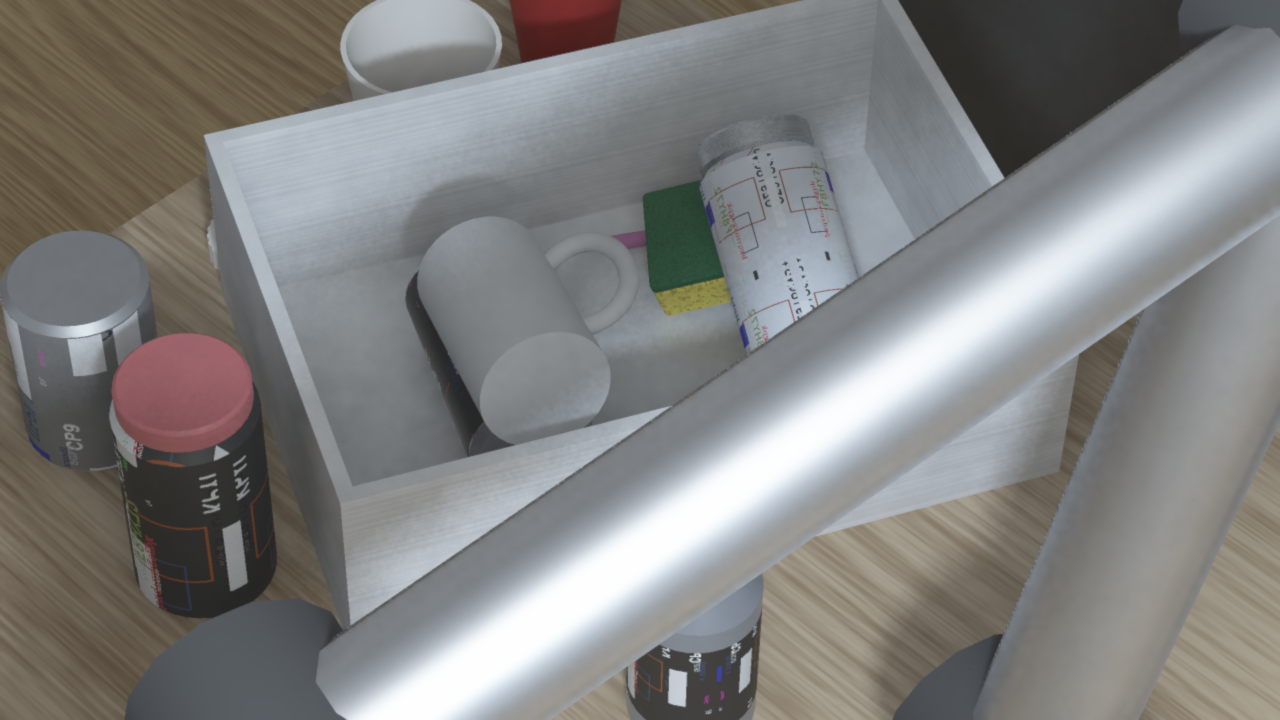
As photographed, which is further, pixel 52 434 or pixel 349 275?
pixel 349 275

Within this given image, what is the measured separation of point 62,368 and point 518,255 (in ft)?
0.77

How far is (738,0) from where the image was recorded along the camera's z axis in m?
3.09

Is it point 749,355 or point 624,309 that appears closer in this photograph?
point 749,355

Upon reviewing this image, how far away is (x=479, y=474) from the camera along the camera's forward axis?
1.53 meters

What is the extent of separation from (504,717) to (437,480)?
0.43 metres

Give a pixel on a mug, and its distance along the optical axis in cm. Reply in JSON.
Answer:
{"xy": [522, 324], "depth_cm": 154.9}

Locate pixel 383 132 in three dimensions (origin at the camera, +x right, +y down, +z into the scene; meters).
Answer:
(-0.135, -0.119, 1.710)

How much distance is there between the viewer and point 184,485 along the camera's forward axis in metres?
1.54

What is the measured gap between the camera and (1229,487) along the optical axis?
1.26 metres

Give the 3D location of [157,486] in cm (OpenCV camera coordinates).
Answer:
(-22.8, 6.0, 154.0)

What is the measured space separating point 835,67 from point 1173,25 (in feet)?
0.97

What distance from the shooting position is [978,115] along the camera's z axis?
2.17 meters

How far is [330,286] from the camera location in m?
1.77

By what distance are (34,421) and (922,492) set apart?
0.46 metres

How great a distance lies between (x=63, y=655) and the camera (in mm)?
1604

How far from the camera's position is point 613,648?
1111 millimetres
